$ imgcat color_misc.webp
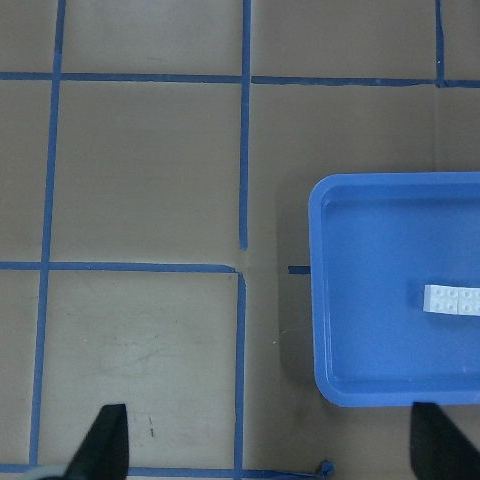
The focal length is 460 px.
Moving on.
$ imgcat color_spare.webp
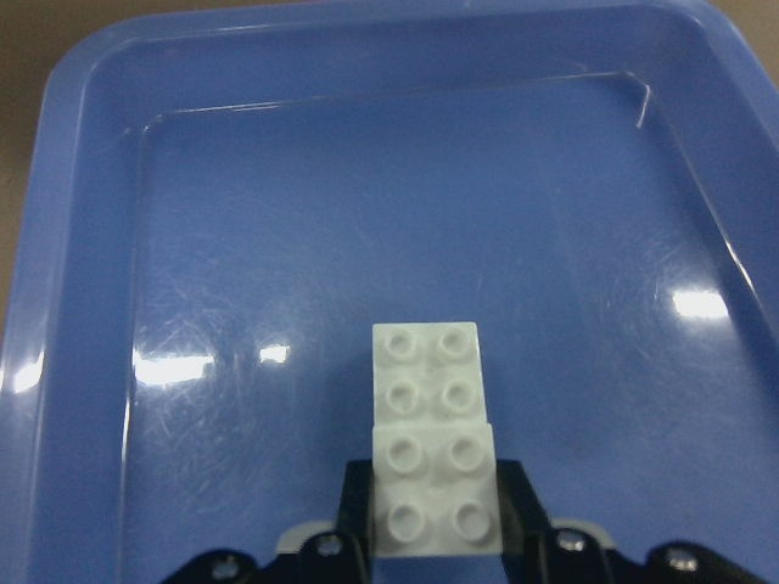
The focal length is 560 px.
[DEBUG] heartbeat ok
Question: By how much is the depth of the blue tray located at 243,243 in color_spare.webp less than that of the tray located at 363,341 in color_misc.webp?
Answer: 34 centimetres

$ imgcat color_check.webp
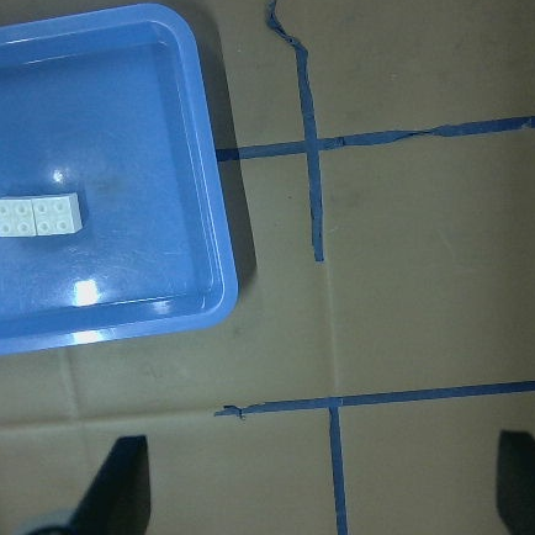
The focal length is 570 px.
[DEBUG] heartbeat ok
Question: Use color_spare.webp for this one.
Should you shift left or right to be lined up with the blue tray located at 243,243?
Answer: left

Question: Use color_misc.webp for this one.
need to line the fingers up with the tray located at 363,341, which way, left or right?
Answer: right

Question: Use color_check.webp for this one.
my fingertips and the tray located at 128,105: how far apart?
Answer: 38 centimetres

